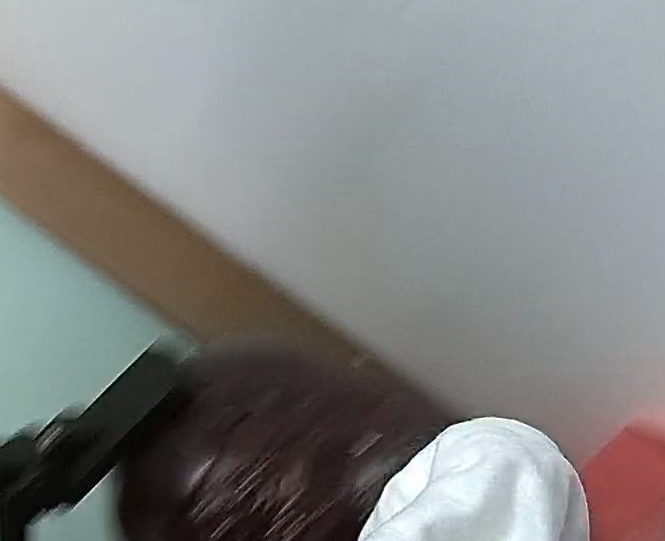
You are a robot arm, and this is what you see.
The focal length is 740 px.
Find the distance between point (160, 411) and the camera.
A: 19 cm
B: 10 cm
A
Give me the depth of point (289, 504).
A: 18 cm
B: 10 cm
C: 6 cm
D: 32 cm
A
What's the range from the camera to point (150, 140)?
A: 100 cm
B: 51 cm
B
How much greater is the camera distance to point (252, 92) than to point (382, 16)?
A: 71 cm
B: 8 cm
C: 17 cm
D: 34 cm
B
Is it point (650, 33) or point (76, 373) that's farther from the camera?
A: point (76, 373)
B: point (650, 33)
A
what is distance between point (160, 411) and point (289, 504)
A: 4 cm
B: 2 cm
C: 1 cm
A
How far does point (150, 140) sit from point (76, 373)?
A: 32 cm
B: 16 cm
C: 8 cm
B
